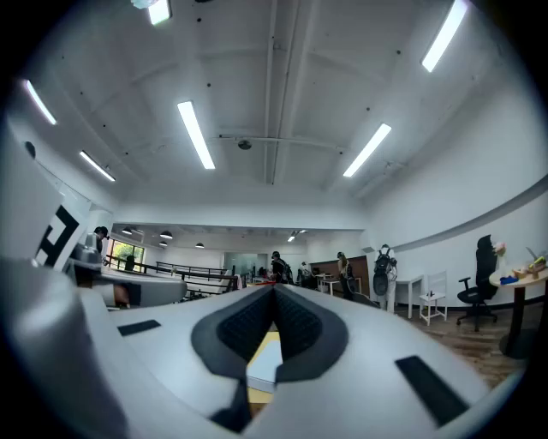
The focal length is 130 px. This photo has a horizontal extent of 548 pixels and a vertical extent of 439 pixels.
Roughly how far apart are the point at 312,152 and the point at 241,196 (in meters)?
2.12

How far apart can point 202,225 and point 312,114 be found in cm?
340.0

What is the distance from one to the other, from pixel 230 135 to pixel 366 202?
13.869ft

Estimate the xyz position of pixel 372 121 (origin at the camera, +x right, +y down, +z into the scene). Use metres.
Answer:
(1.802, -1.847, 1.712)

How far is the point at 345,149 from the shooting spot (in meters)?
2.00

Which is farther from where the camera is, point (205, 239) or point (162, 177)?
point (205, 239)

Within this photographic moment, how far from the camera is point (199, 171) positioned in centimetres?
326.8

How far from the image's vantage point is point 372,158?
2532 millimetres

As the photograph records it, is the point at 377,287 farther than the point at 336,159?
No

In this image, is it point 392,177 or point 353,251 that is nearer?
point 392,177

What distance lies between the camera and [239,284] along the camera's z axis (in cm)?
280.2

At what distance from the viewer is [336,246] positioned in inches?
214.61

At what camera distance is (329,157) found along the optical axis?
9.089 feet

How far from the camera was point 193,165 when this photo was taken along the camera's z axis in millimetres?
2998

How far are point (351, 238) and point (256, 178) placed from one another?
13.269ft

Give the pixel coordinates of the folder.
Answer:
(265, 362)

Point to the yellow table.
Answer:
(262,345)

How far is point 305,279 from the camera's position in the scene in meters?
6.54

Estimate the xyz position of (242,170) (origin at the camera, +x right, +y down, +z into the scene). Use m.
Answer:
(-0.888, -1.364, 3.323)
